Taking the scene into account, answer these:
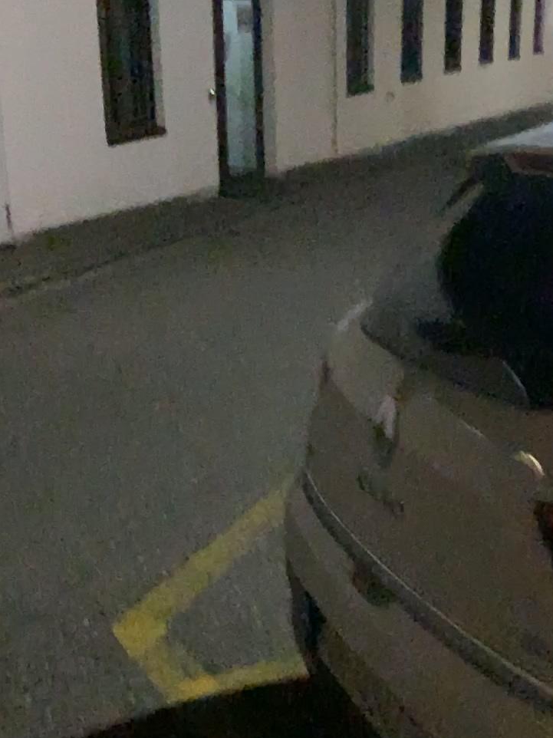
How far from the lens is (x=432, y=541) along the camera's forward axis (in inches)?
72.0

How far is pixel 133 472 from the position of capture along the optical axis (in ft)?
15.9

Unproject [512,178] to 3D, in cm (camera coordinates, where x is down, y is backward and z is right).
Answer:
(-35, -226, 43)

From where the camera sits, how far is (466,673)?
5.64 ft

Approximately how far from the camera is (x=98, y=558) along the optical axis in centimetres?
399

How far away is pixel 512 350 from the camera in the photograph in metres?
1.80

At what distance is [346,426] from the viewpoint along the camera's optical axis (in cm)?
227

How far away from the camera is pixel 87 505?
177 inches

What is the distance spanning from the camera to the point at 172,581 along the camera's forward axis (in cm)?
375

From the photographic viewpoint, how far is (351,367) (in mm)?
2235
